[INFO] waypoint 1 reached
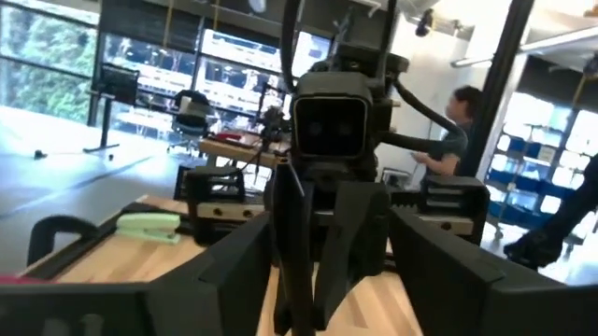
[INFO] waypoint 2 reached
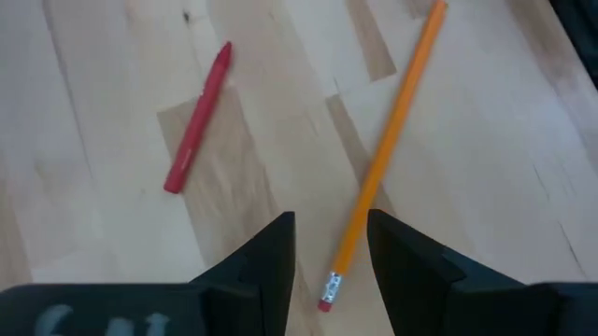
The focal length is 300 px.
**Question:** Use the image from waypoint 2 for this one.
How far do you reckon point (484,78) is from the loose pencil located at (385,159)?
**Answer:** ~0.07 metres

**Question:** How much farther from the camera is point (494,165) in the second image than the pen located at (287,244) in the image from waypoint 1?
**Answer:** 0.05 metres

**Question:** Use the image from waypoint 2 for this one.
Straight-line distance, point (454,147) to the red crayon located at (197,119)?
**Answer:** ~0.13 metres

